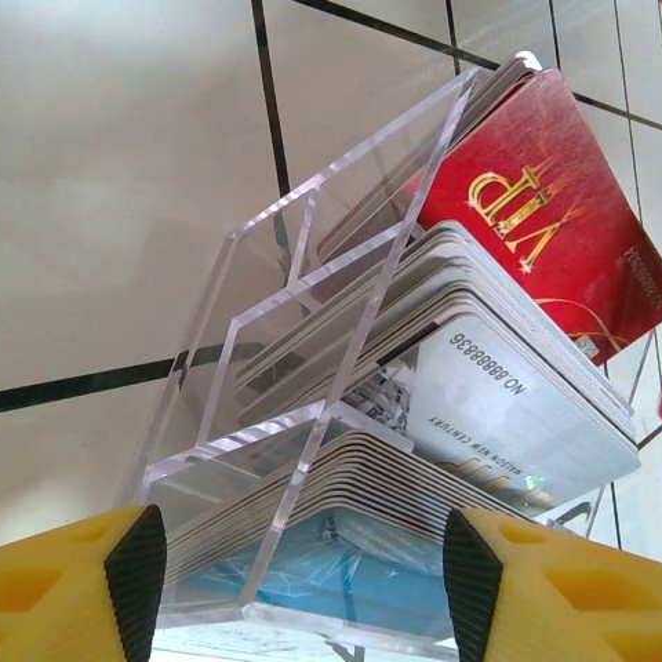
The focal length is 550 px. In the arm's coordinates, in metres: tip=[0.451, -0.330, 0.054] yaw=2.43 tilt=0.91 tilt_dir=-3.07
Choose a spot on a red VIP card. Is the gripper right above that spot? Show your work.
Red VIP card: pixel (527, 182)
Spot straight below the gripper: (304, 532)
Gap right in the image ~ 0.030 m
Gap up in the image ~ 0.063 m
Image right, in the arm's axes = (cos(yaw), sin(yaw)) = (cos(2.43), sin(2.43)) = (-0.757, 0.653)
Image up, in the arm's axes = (-sin(yaw), cos(yaw)) = (-0.653, -0.757)
Move = gap right * image right + gap up * image up = 0.030 * (-0.757, 0.653) + 0.063 * (-0.653, -0.757) = (-0.064, -0.028) m
New position = tip + move = (0.451, -0.330) + (-0.064, -0.028) = (0.387, -0.358) m
Length of the move = sqrt((-0.064)**2 + (-0.028)**2) = 0.070 m
Lined up (within 0.02 m)? 0.070 >= 0.02, so no
